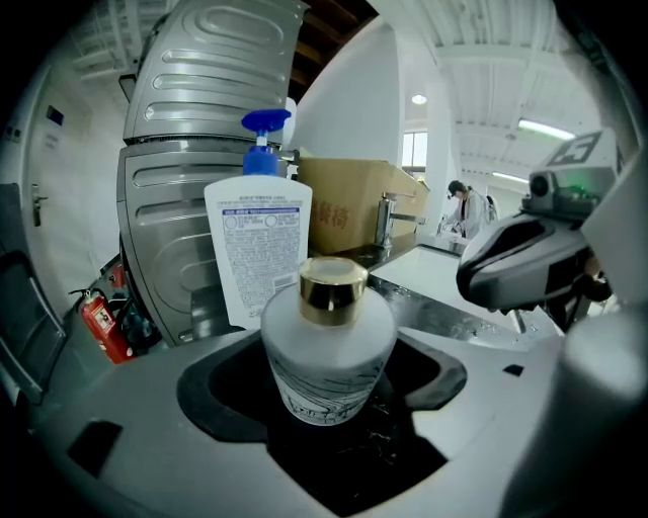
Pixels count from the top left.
Along the viewing direction, how far away is point (446, 194)?
A) 1.30 m
B) 0.72 m
A
Which one is farther, camera-wise: the bottle at pixel (326, 349) or point (327, 231)?
A) the bottle at pixel (326, 349)
B) point (327, 231)
B
In the actual world, point (251, 278) is how far from point (310, 332)?
A) 0.15 m
B) 0.08 m
C) 0.05 m
D) 0.11 m
B
How far from the bottle at pixel (326, 349) is point (327, 231)?
A) 0.61 m
B) 0.34 m
A
So how far is point (446, 194) from point (412, 181)?
A) 0.61 m
B) 2.46 m
C) 1.23 m
C
How much distance separates the camera from point (409, 307)?
A) 0.09 m
B) 0.19 m
C) 0.39 m
B
Guess how far point (310, 332) is from the lens.
A) 0.11 m
B) 0.07 m
B
Say the depth of point (251, 278).
A) 0.12 m
B) 0.06 m
C) 0.45 m
D) 0.23 m
A
